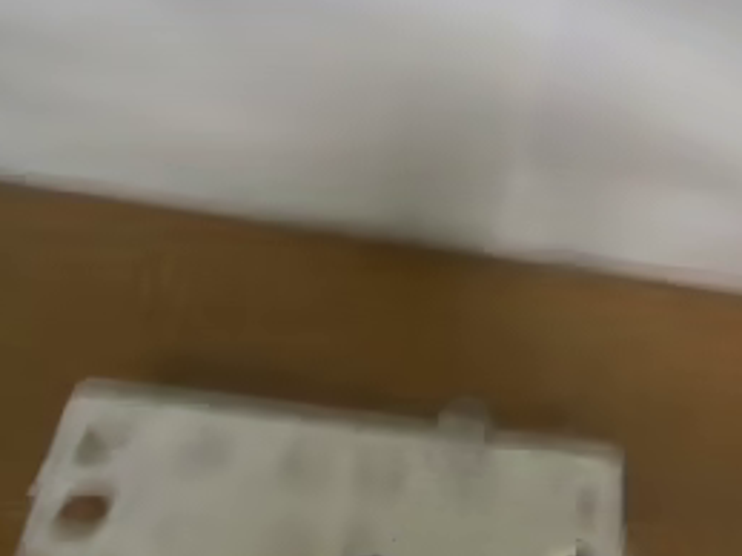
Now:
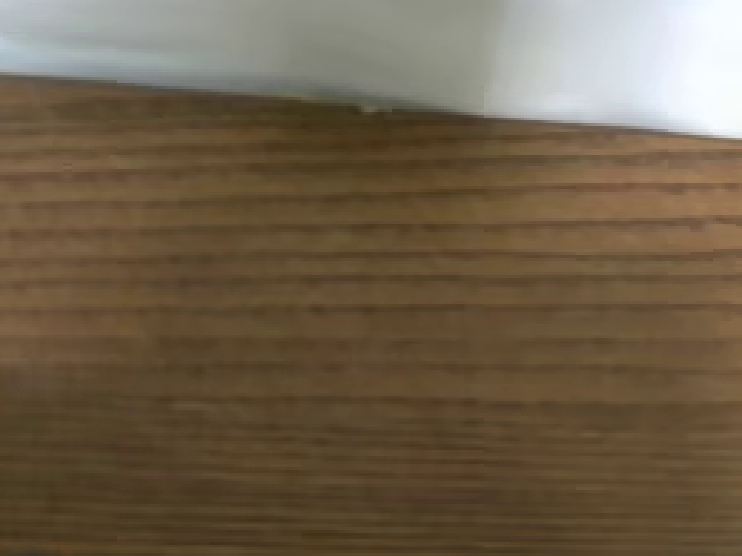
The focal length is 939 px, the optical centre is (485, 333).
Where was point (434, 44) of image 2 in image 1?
[464, 211]
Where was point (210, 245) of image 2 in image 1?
[336, 309]
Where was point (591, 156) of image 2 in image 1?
[548, 277]
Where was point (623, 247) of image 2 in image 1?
[562, 327]
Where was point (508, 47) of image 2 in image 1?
[504, 215]
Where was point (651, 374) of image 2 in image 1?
[573, 393]
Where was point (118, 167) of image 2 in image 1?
[287, 266]
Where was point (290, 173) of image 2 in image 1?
[381, 275]
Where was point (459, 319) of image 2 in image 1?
[469, 357]
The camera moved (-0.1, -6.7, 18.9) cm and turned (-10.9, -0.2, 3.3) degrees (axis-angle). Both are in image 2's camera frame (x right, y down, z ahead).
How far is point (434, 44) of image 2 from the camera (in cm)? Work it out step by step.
In image 1: (464, 211)
Lens distortion: small
Corrected for the turn = (464, 211) rotated by (10.9, 0.2, -3.3) degrees = (454, 24)
Disparity in x = 454 - 434 = 20 px
Pixels from centre = 454 - 485 = -31 px
Depth = (focal length * move right - pixels from centre * move ahead) / disparity = (939 * (-0.1) - (-31) * 18.9) / 20 = (-93.9 - (-585.9)) / 20 = 492 / 20 = 24.6 cm
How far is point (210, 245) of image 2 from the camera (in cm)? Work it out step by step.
In image 1: (336, 309)
Lens distortion: small
Corrected for the turn = (336, 309) rotated by (10.9, 0.2, -3.3) degrees = (330, 136)
Disparity in x = 330 - 210 = 120 px
Pixels from centre = 330 - 485 = -155 px
Depth = (focal length * move right - pixels from centre * move ahead) / disparity = (939 * (-0.1) - (-155) * 18.9) / 120 = (-93.9 - (-2929.5)) / 120 = 2835.6 / 120 = 23.6 cm
